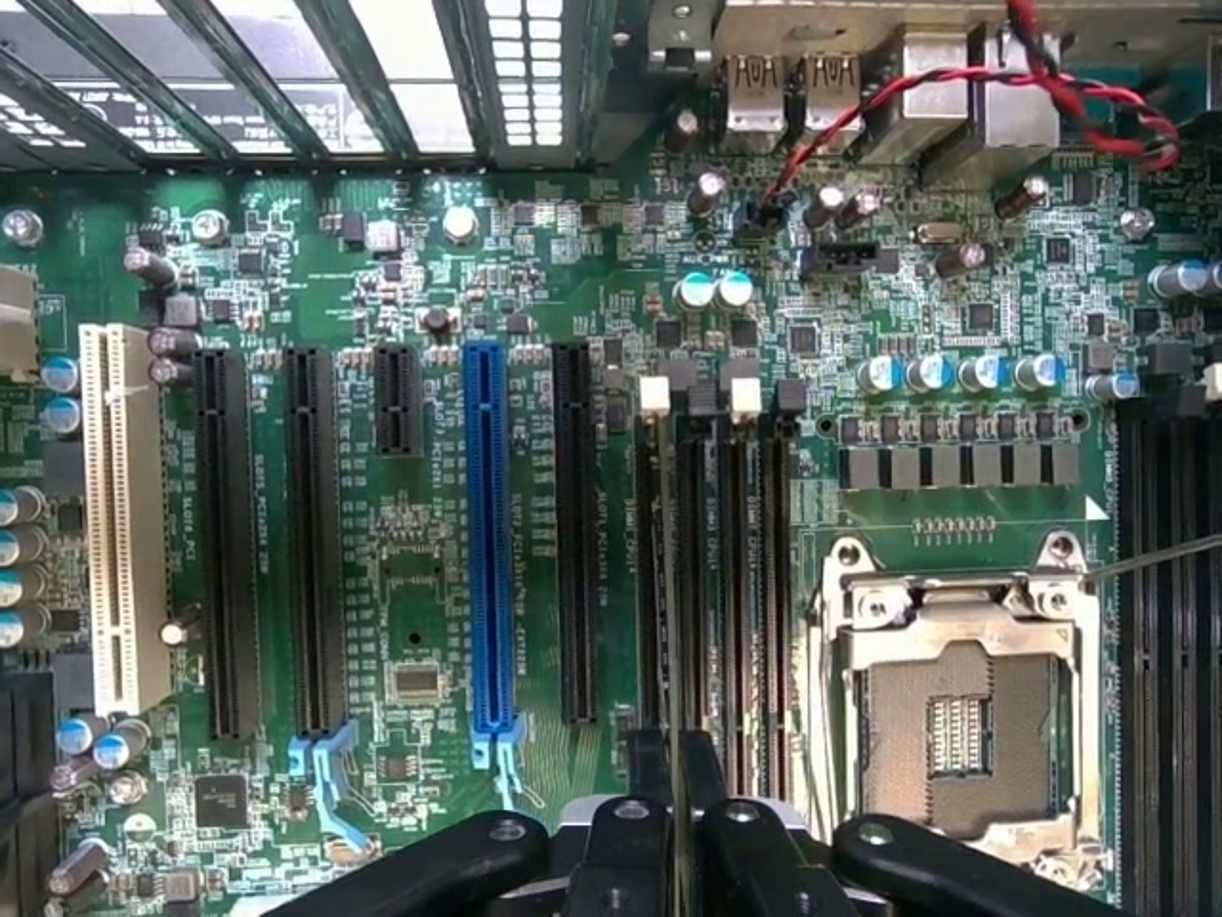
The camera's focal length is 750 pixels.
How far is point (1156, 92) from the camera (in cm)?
18.0
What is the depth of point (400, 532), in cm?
18.1
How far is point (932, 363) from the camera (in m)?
0.180
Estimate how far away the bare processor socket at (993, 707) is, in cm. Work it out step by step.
Real span ≈ 7.5 cm
Opposite edges: (812, 707), (1098, 707)
Span in pixels = 1098 - 812 = 286 px
Depth = focal length × real span / span in pixels = 750 × 7.5 / 286 = 19.7 cm
